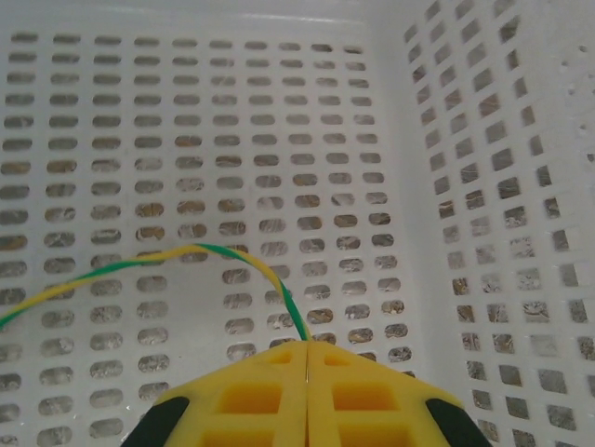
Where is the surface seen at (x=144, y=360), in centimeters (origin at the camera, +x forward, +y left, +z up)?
(12.9, 5.6, -4.9)

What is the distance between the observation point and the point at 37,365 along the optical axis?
12.3 cm

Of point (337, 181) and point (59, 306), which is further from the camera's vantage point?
point (337, 181)

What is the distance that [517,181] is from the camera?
0.396 ft

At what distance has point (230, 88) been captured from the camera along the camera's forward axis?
0.159m

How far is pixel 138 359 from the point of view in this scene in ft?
0.424

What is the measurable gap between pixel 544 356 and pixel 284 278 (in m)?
0.092

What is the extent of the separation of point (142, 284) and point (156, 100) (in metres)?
0.076

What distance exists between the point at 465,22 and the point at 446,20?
10mm

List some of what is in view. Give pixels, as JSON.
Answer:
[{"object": "green-and-yellow striped cable", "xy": [184, 250]}]

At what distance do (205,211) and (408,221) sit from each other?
8.6 centimetres

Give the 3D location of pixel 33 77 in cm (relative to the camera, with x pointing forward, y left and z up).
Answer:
(14.4, 10.8, 5.8)

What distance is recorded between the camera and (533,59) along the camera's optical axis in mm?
115

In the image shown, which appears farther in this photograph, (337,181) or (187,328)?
(337,181)

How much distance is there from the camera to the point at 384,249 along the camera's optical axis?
6.12 inches

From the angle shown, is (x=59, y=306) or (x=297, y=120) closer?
(x=59, y=306)

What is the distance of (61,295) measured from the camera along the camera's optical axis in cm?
12.9

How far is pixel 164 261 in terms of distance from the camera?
0.138 m
